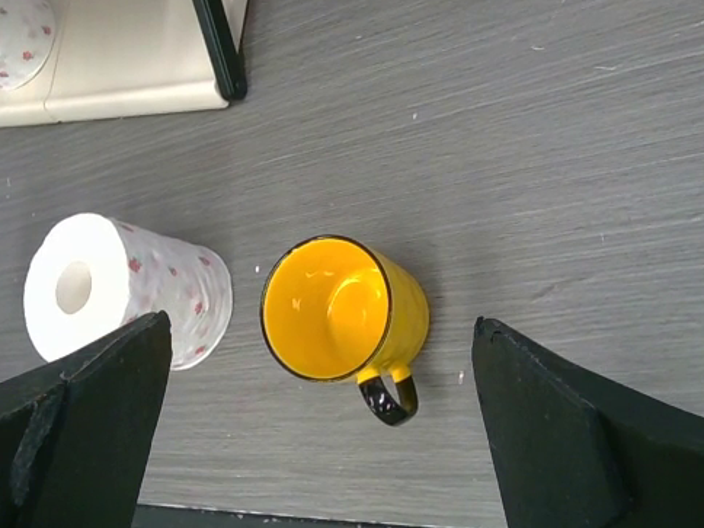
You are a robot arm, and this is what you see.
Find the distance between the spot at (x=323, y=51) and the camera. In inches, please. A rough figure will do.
19 in

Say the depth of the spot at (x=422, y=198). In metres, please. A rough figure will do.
0.42 m

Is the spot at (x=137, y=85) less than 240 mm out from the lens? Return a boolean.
False

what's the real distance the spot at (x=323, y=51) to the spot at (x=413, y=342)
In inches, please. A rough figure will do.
10 in

